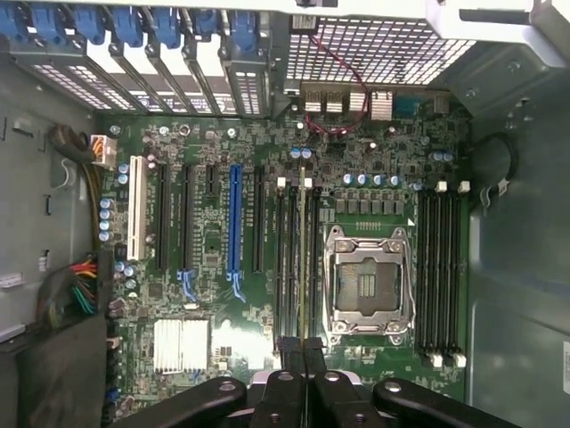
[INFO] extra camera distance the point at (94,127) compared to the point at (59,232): 1.7in
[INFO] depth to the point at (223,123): 12.1in
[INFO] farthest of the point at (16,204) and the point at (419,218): the point at (419,218)
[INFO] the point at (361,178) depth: 12.0in
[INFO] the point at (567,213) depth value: 8.2in
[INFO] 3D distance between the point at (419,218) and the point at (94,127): 11.6in
